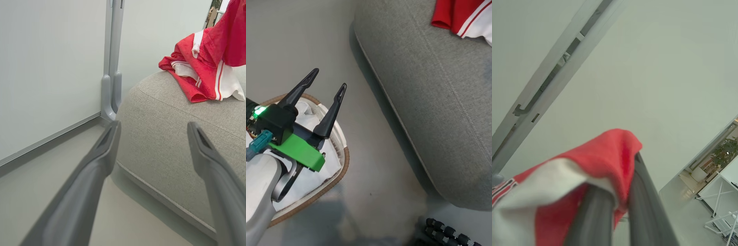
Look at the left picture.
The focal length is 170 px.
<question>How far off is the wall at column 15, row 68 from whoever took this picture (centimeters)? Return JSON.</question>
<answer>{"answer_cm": 41}</answer>
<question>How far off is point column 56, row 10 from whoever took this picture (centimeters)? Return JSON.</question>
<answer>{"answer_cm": 41}</answer>
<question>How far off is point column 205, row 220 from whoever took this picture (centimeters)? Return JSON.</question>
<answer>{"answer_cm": 34}</answer>
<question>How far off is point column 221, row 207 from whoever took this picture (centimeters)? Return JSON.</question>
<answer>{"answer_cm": 6}</answer>
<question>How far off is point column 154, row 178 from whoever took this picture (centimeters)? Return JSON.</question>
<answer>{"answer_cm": 39}</answer>
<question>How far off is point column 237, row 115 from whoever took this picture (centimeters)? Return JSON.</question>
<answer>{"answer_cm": 29}</answer>
